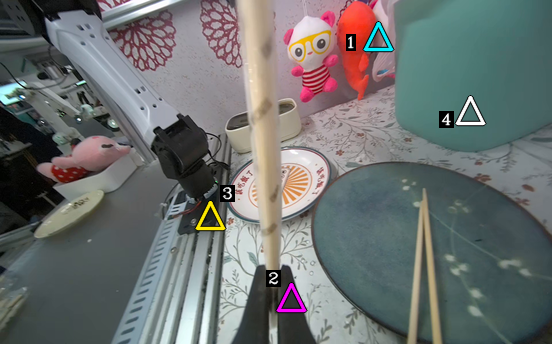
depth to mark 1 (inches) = 20.3
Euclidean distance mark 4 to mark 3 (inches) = 17.0
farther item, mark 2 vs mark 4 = mark 4
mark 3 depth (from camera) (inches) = 13.7
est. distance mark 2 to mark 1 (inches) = 25.3
